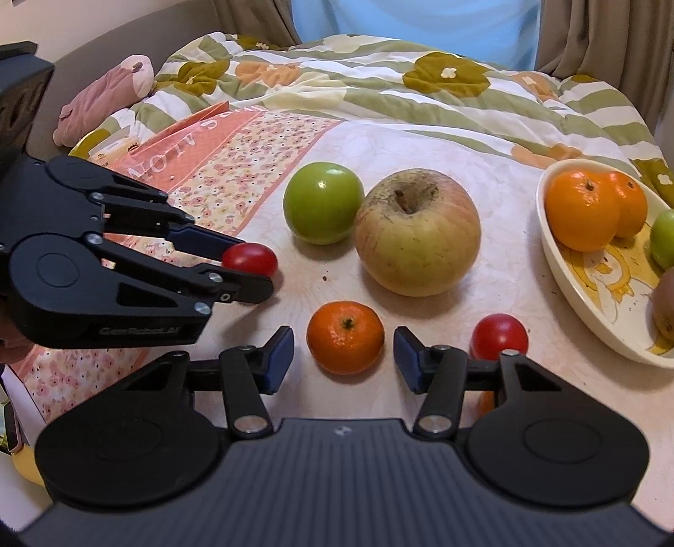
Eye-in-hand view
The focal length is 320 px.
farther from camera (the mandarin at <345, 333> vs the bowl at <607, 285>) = The bowl.
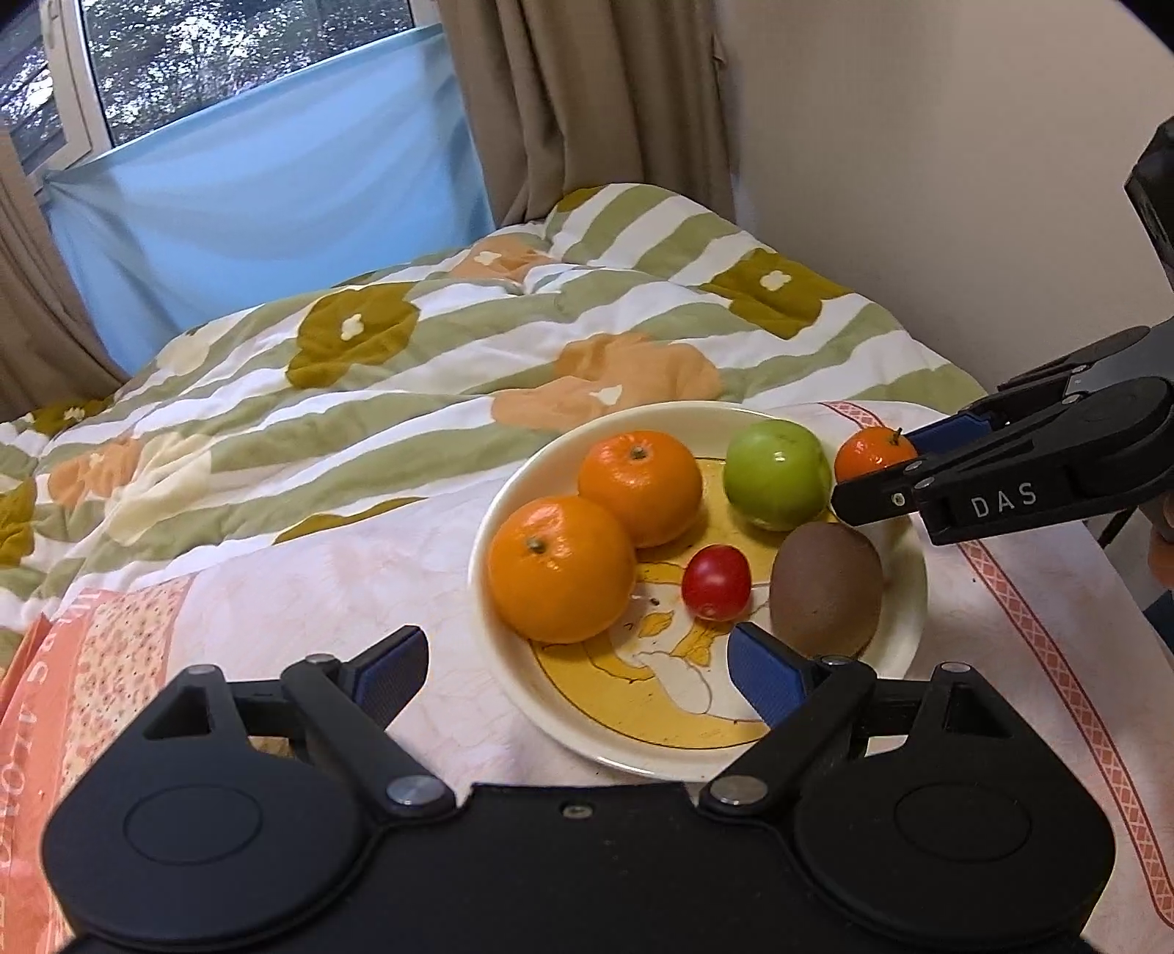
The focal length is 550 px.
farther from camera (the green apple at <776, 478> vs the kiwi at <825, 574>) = The green apple.
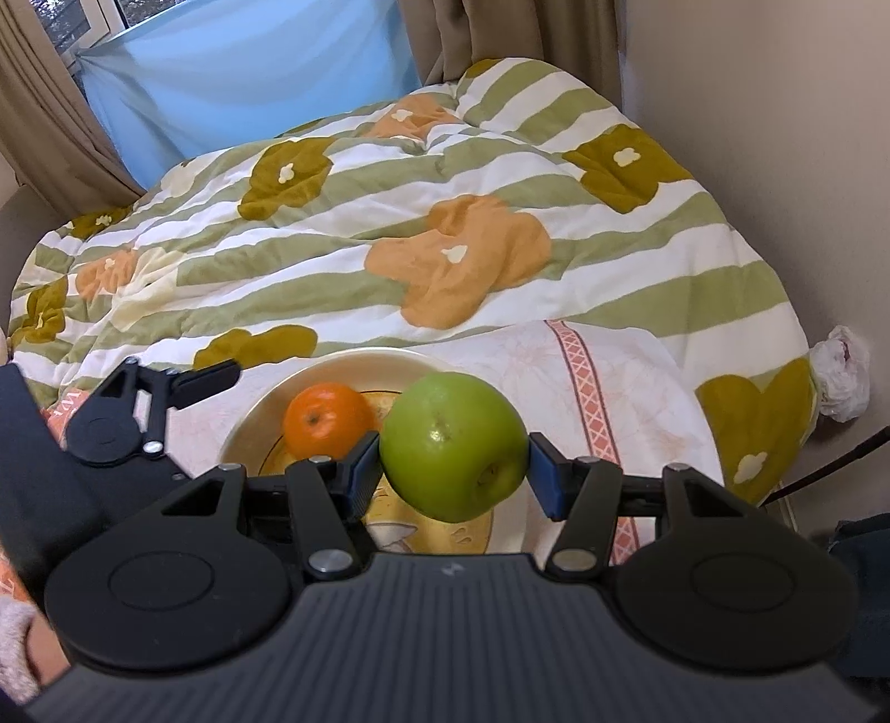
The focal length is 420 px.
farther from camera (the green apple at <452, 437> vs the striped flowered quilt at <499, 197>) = The striped flowered quilt.
